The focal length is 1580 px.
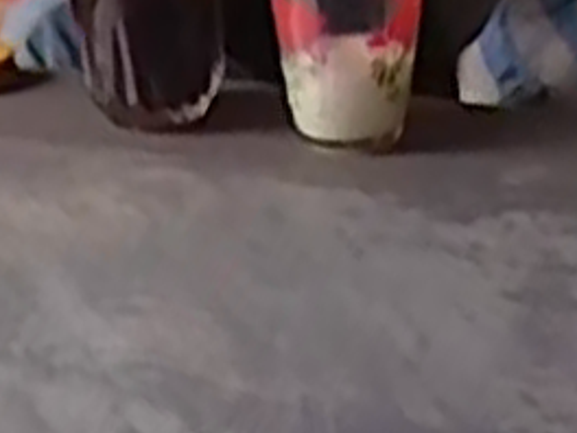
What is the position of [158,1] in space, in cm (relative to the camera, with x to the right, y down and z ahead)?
(-5.6, -9.3, 68.0)

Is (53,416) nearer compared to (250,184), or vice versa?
(250,184)

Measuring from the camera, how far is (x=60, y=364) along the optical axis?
750 millimetres

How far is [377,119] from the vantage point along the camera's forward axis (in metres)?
0.66

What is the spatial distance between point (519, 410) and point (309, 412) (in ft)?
0.32

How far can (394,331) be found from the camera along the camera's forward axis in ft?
2.17

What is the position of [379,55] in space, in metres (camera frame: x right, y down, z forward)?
(0.037, -0.066, 0.652)

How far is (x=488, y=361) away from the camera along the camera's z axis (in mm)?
644

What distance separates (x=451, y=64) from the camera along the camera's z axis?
204.3 centimetres

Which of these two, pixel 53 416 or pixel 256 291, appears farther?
pixel 53 416

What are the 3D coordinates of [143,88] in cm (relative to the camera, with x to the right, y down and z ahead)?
(-6.3, -5.6, 68.8)

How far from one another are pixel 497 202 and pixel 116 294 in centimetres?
18.8

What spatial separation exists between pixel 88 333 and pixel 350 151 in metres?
0.16

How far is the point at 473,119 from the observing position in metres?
0.75

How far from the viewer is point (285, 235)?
2.182ft

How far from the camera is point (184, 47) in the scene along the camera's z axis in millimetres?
698

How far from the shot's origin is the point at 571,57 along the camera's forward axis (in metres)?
1.86

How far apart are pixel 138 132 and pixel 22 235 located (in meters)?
0.08

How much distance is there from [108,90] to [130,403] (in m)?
0.15

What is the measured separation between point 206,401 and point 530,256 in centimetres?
17.8
